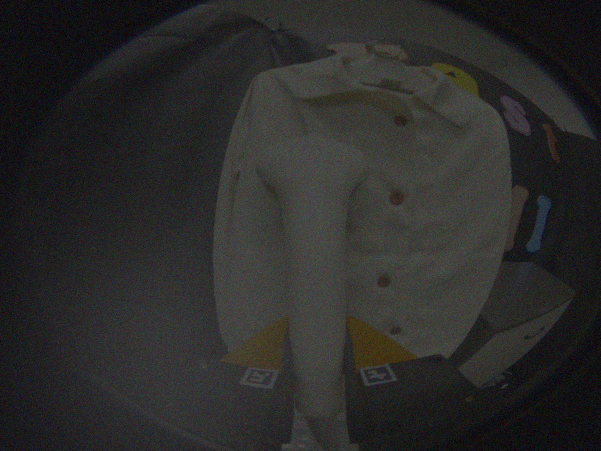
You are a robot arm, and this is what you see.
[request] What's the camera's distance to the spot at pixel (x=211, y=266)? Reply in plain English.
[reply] Somewhere near 15.7 inches.
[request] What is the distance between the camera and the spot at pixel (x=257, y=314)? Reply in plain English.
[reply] Estimated at 9.6 inches.
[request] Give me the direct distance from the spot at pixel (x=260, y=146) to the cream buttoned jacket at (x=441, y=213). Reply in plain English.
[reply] ~8.8 inches
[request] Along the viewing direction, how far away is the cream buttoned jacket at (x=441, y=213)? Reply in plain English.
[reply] Roughly 7.3 inches from the viewpoint.
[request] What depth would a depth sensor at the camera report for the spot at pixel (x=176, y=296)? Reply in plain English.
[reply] The depth is 13.3 inches.
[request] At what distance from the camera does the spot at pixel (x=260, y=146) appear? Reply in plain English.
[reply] Somewhere near 8.7 inches.
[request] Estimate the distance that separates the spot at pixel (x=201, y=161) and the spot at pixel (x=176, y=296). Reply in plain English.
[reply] Roughly 12.3 inches.
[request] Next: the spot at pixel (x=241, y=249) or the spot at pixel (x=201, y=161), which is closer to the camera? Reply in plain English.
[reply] Closer: the spot at pixel (x=241, y=249)
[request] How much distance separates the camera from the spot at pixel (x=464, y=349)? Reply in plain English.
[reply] The camera is 7.5 inches from the spot at pixel (x=464, y=349).
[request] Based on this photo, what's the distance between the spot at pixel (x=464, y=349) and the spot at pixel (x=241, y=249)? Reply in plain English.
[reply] Looks like 15.4 inches.
